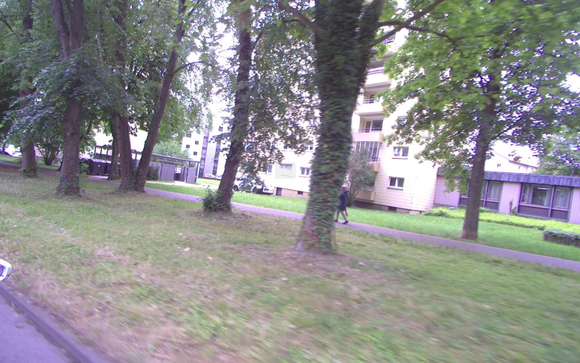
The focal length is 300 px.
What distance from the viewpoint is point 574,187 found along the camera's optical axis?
21991 millimetres

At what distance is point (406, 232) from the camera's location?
43.1 ft

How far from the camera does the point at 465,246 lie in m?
10.9

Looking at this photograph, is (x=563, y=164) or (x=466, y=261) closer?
(x=466, y=261)

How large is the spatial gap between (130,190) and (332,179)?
1215cm

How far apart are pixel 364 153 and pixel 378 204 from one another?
4.75 metres

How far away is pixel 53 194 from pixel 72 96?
14.9 ft

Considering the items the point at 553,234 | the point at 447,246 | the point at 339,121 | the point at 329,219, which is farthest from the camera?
the point at 553,234

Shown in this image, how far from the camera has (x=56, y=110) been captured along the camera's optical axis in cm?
976

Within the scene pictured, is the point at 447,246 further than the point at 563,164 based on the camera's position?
No

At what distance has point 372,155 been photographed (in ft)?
89.3

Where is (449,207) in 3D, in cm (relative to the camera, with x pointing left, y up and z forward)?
(-1469, -155, 2768)

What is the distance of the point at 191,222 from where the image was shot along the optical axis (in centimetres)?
920

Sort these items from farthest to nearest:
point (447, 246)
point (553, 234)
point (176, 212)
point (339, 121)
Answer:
point (553, 234) > point (176, 212) > point (447, 246) > point (339, 121)

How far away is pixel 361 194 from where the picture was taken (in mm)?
27590

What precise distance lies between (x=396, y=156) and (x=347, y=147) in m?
22.9

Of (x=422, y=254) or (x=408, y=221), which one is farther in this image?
(x=408, y=221)

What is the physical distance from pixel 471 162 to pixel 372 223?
18.0 ft

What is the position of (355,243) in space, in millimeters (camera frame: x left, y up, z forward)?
(-1927, -1541, 8972)

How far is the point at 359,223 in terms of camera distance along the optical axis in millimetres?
14404

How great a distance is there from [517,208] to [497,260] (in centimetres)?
2011

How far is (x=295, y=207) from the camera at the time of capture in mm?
19164

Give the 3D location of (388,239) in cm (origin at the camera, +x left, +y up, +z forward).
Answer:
(-332, -165, 1020)
